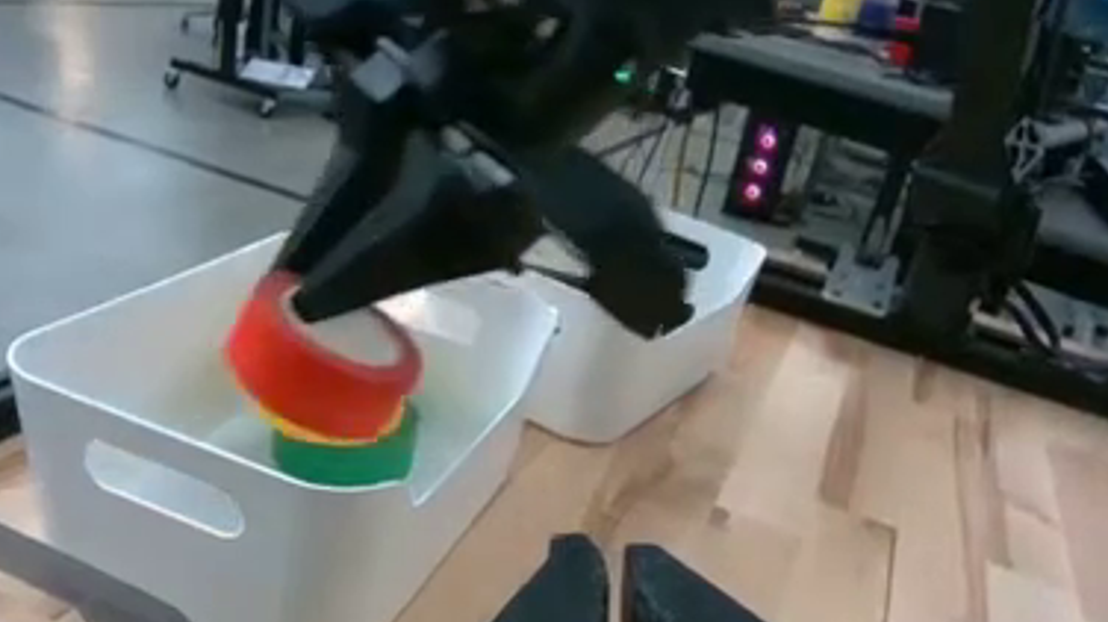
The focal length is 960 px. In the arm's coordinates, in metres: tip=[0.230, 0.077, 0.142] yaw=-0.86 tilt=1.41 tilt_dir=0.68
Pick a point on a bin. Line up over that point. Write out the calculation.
Bin: pixel (284, 508)
Spot straight below the gripper: below the image
Gap right in the image: about -0.065 m
Gap up in the image: about 0.147 m
Image right, in the arm's axes = (cos(yaw), sin(yaw)) = (cos(-0.86), sin(-0.86)) = (0.652, -0.758)
Image up, in the arm's axes = (-sin(yaw), cos(yaw)) = (0.758, 0.652)
Move = gap right * image right + gap up * image up = -0.065 * (0.652, -0.758) + 0.147 * (0.758, 0.652) = (0.069, 0.145) m
Goal = tip + move = (0.230, 0.077) + (0.069, 0.145) = (0.299, 0.222) m
Distance to move = sqrt(0.069^2 + 0.145^2) = 0.161 m
Lined up to begin with (within 0.02 m)? 0.161 >= 0.02, so no
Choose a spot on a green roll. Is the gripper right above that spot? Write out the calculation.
Green roll: pixel (349, 461)
Spot straight below the gripper: below the image
Gap right in the image: about -0.057 m
Gap up in the image: about 0.247 m
Image right, in the arm's axes = (cos(yaw), sin(yaw)) = (cos(-0.86), sin(-0.86)) = (0.652, -0.758)
Image up, in the arm's axes = (-sin(yaw), cos(yaw)) = (0.758, 0.652)
Move = gap right * image right + gap up * image up = -0.057 * (0.652, -0.758) + 0.247 * (0.758, 0.652) = (0.150, 0.204) m
Goal = tip + move = (0.230, 0.077) + (0.150, 0.204) = (0.380, 0.281) m
Distance to move = sqrt(0.150^2 + 0.204^2) = 0.253 m
Lined up (within 0.02 m)? 0.253 >= 0.02, so no
